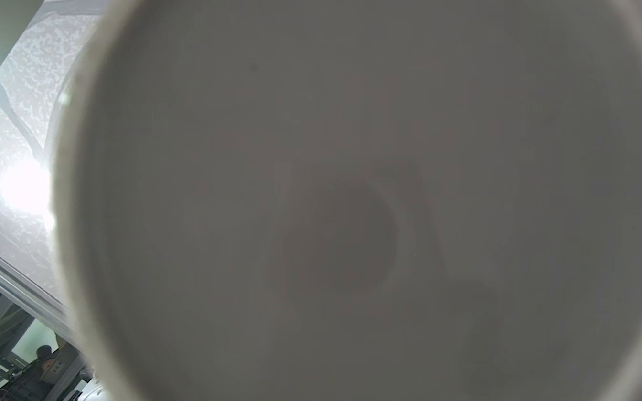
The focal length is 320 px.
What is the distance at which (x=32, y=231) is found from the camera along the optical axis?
67.1 cm

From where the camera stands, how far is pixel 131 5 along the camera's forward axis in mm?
50

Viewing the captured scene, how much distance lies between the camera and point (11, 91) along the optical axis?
2.075ft

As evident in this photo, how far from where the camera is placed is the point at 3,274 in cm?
66.2

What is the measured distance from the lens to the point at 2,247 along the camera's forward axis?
0.672 m

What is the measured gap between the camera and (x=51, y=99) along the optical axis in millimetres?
638

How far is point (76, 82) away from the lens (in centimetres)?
5.0

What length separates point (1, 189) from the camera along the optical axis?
0.656m

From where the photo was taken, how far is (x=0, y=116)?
63.8 centimetres

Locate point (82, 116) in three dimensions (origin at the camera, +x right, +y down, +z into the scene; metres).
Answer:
(-0.036, -0.012, 0.050)
